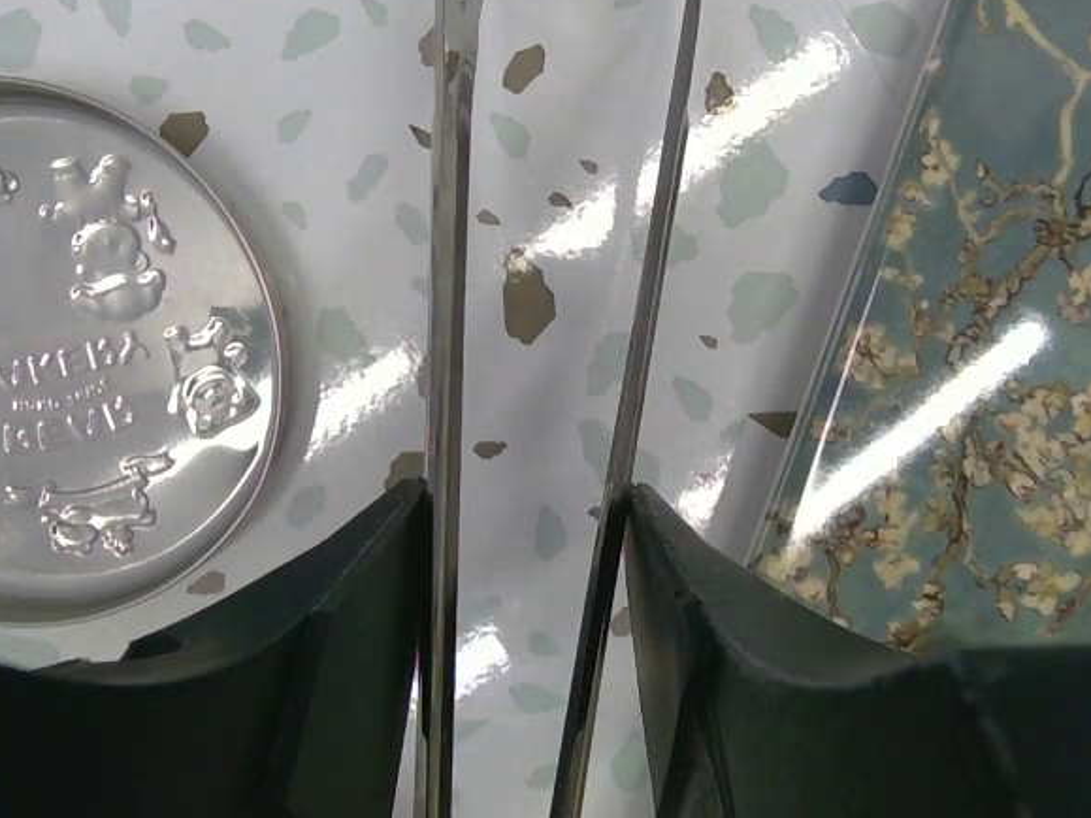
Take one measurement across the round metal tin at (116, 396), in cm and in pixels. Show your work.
Physical size ~ 13.3 cm
Endpoints: (116, 115), (116, 605)
Apparent size = 605 - 115 = 490 px
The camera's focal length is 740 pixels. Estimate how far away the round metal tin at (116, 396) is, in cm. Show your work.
Depth = focal length * physical size / apparent size = 740 * 13.3 / 490 = 20.1 cm
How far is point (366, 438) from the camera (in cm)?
20.0
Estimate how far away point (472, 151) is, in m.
0.192
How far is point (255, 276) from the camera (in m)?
0.195
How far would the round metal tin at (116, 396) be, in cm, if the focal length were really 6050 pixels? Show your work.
Depth = focal length * physical size / apparent size = 6050 * 13.3 / 490 = 164.2 cm
